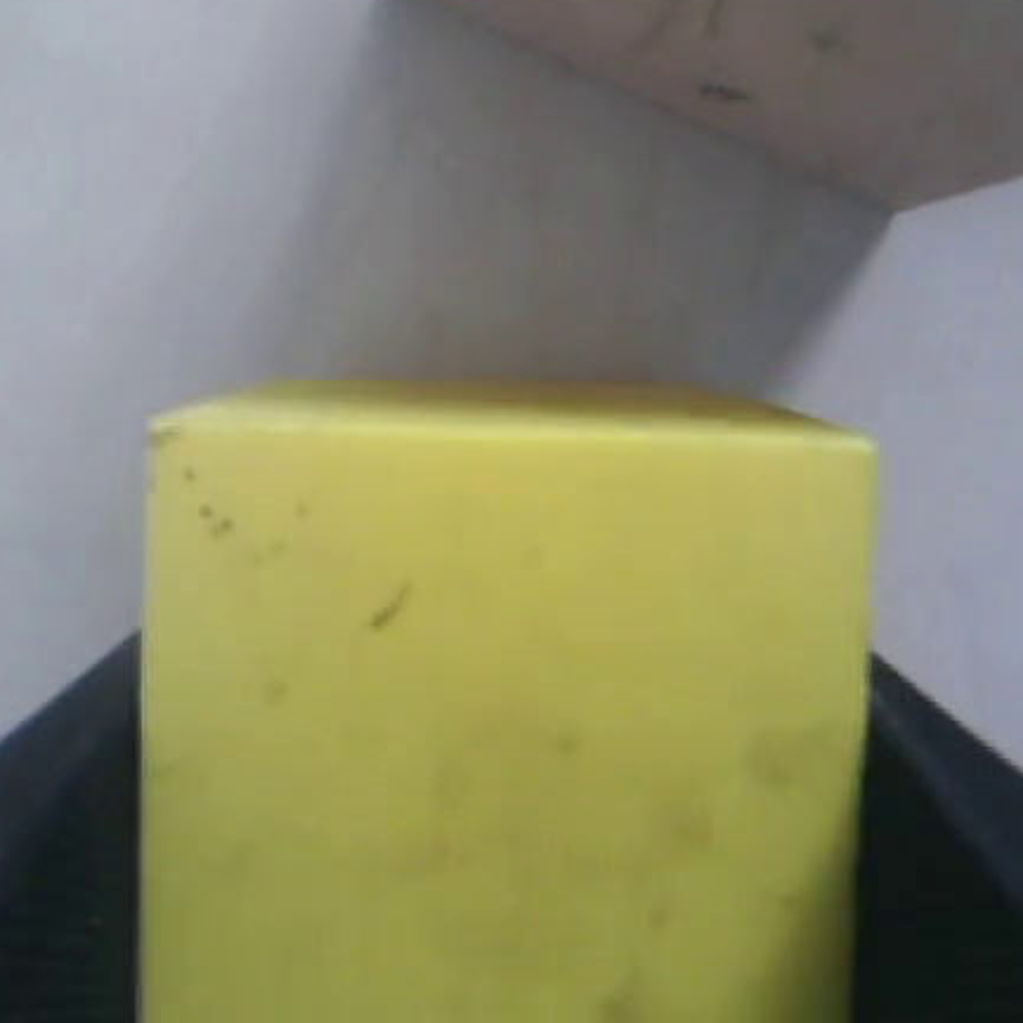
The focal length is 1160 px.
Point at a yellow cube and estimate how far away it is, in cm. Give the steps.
Location: (509, 657)
Edges: (144, 701), (863, 707)
Size in the image = √((863 − 144)² + (707 − 701)²) = 719 px
Real size ≈ 5.7 cm
Distance from the camera = focal length × real size / size in the image = 1160 × 5.7 / 719 = 9.2 cm
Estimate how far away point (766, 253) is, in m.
0.161
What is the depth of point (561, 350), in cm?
16.2
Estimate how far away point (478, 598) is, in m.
0.089
